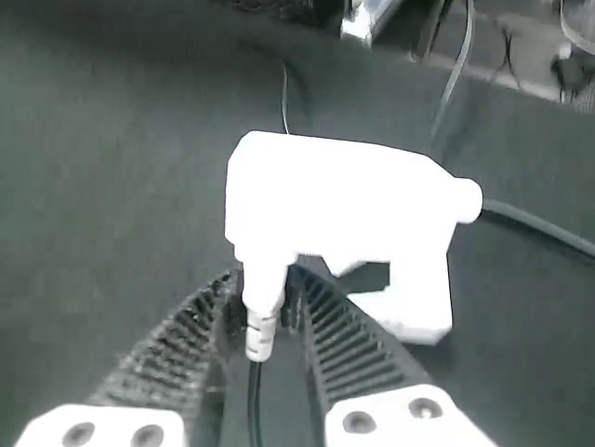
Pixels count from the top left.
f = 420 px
**Question:** Please tell me whether the spot at pixel x=497, y=280 or the thin collar at x=262, y=318 is farther from the camera.
**Answer:** I think the spot at pixel x=497, y=280.

**Question:** Between the spot at pixel x=100, y=375 and the spot at pixel x=403, y=103, which is further from where the shot was taken?
**Answer:** Looks like the spot at pixel x=403, y=103.

**Question:** is the spot at pixel x=507, y=370 closer than 10 centimeters to the camera
**Answer:** No.

**Question:** Tell me how far into the scene the spot at pixel x=579, y=233 sits, measured from the camera. Use centimeters. Round it.
**Answer:** Somewhere near 22 centimeters.

**Question:** Determine whether the spot at pixel x=412, y=145 is located at a distance greater than 30 centimeters from the camera.
**Answer:** No.

**Question:** How far away from the viewer does the spot at pixel x=534, y=273 sit, in centimeters? Round it.
**Answer:** That's 21 centimeters.

